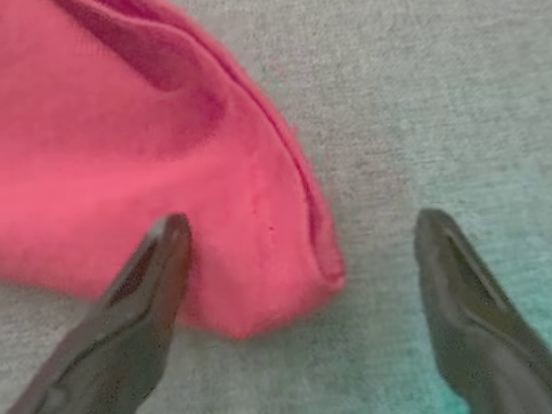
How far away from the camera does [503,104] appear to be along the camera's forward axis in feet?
0.39

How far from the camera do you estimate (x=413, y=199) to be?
0.11m

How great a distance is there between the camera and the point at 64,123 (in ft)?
0.40

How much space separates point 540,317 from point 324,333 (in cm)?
3.8

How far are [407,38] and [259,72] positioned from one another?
37mm

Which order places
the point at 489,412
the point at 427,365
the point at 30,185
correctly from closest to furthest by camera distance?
the point at 489,412, the point at 427,365, the point at 30,185

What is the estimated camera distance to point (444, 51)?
129 millimetres

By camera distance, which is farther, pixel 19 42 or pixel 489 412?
pixel 19 42

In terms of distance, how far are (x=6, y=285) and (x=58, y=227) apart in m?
0.02

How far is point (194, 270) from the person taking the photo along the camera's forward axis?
0.10 metres

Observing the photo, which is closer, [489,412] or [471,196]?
[489,412]

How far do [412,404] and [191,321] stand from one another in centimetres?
4.1

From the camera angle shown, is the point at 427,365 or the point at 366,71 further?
the point at 366,71

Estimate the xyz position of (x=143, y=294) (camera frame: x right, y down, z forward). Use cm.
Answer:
(-2.1, 1.4, 8.9)

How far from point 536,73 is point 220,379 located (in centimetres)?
9.3

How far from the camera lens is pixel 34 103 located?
12.1 centimetres

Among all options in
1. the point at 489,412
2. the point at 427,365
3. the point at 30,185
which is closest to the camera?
the point at 489,412

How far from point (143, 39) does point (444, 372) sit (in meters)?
0.09

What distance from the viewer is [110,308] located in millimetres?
87

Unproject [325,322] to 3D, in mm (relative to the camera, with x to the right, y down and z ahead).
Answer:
(9, 21, 102)

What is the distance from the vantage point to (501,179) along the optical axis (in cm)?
11.1

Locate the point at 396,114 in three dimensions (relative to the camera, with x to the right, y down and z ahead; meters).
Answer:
(0.026, -0.020, 0.122)

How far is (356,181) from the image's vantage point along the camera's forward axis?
4.51 inches
